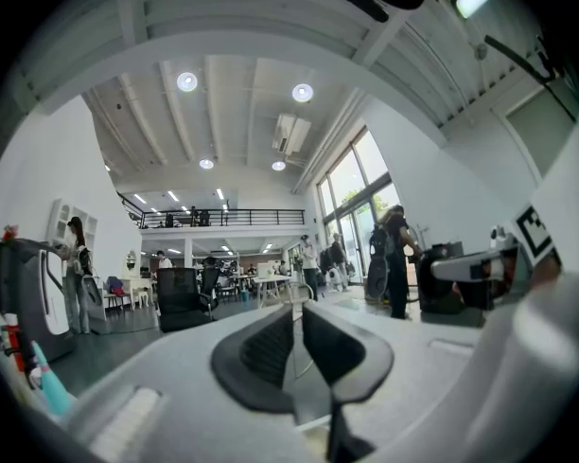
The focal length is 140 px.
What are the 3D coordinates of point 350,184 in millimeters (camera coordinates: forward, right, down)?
(4206, 1929, -1508)

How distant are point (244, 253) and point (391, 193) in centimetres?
711.2

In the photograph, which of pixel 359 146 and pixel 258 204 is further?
pixel 258 204

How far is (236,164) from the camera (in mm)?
6064

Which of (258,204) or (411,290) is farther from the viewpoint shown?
(258,204)

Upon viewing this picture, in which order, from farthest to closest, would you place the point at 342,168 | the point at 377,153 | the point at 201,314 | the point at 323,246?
the point at 323,246, the point at 342,168, the point at 377,153, the point at 201,314

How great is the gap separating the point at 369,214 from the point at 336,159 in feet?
7.626

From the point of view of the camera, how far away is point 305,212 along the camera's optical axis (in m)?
6.593

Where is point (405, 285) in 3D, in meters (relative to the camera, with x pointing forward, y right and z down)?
(1.334, 1.356, 0.629)

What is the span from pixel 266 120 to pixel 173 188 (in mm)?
4768

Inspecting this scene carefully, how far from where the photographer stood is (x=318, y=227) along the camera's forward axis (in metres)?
5.554

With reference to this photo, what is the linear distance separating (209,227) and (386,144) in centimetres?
603.3

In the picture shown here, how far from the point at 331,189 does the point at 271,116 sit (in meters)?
3.329

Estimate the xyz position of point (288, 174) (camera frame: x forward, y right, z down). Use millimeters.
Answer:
(6857, -73, -2843)

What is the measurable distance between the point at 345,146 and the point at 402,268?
4129 millimetres

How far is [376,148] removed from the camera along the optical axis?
3088 mm

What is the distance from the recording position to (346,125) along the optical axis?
3468 mm

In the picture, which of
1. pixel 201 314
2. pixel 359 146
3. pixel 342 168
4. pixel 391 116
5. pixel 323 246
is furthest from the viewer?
pixel 323 246

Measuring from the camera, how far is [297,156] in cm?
560.4

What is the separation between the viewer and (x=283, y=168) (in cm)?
523.5

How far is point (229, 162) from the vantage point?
19.261 ft

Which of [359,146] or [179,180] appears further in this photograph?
[179,180]

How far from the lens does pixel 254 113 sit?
12.515 feet
